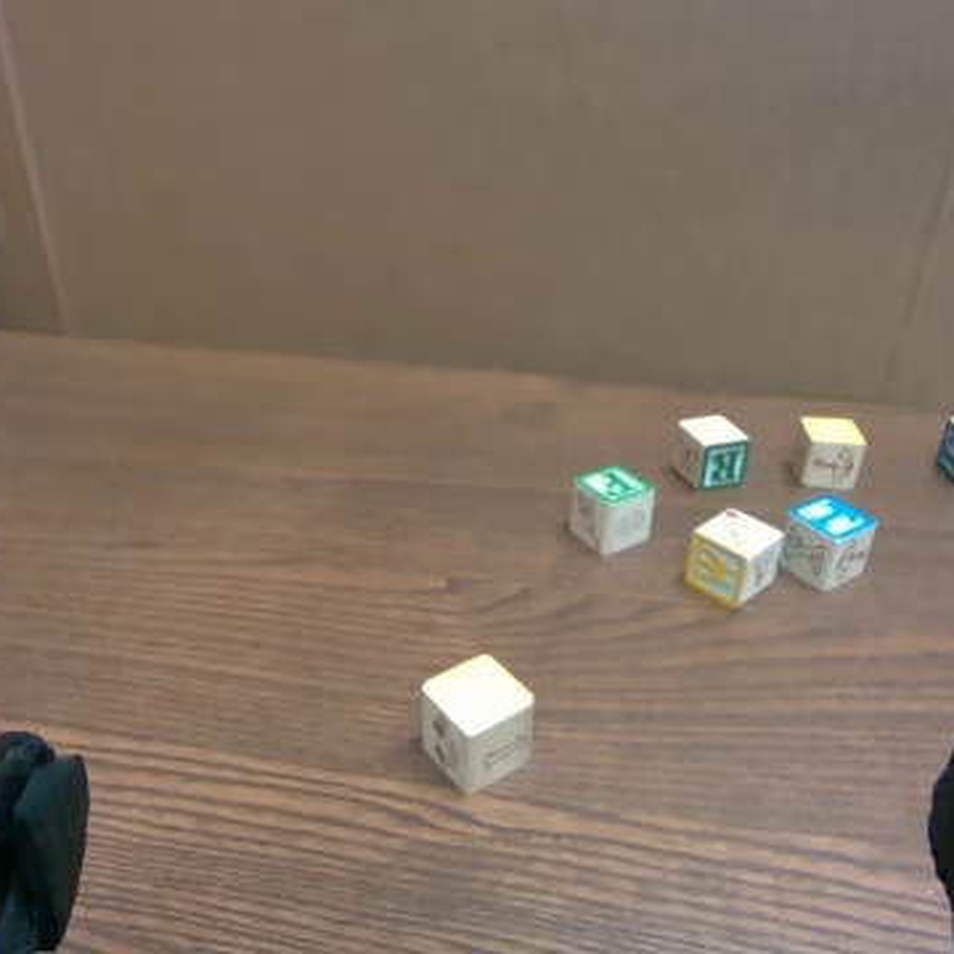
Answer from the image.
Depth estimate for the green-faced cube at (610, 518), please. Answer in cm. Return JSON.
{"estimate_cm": 41.6}
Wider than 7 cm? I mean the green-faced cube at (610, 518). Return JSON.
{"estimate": false}
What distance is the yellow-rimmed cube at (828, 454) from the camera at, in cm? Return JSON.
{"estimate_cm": 47.9}
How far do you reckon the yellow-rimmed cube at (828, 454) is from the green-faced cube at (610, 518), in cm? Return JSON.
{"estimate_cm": 14.9}
